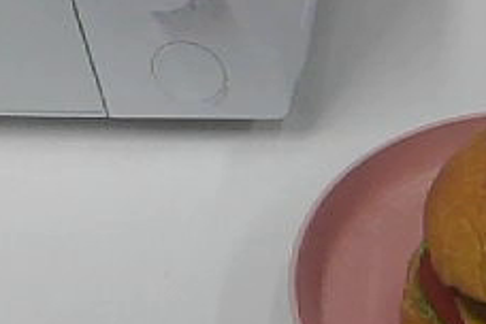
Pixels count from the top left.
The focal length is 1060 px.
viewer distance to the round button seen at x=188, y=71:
51.3 cm
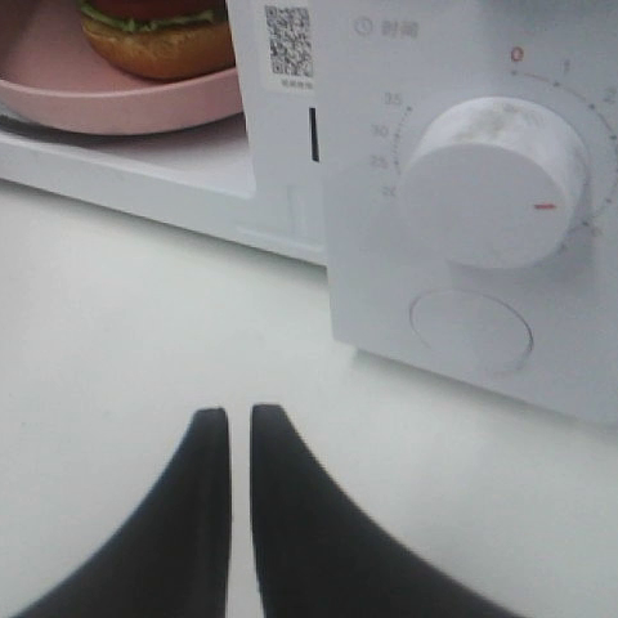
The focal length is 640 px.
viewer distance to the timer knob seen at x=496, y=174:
13.3 cm
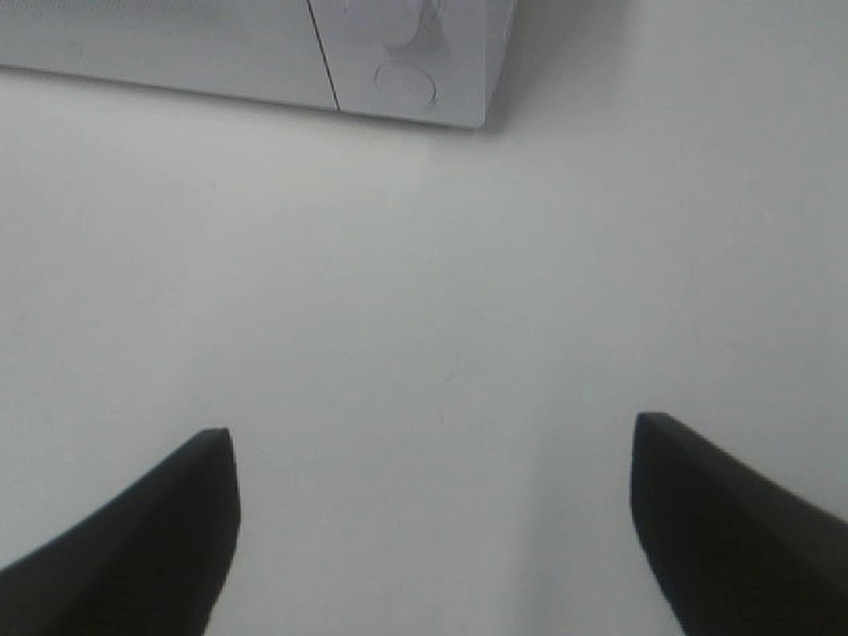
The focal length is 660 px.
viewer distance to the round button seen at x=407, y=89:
38.2 cm
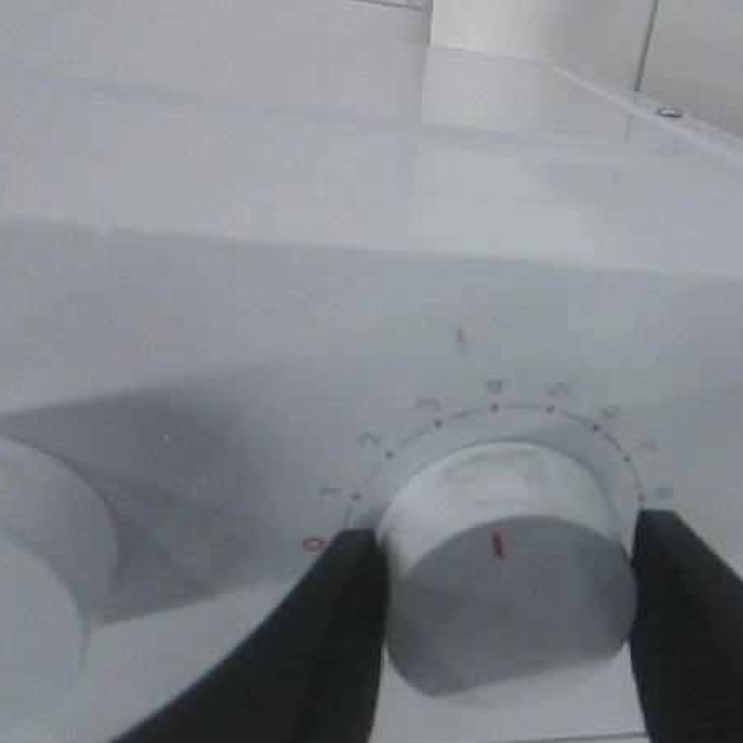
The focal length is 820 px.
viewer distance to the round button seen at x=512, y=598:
11.1 cm
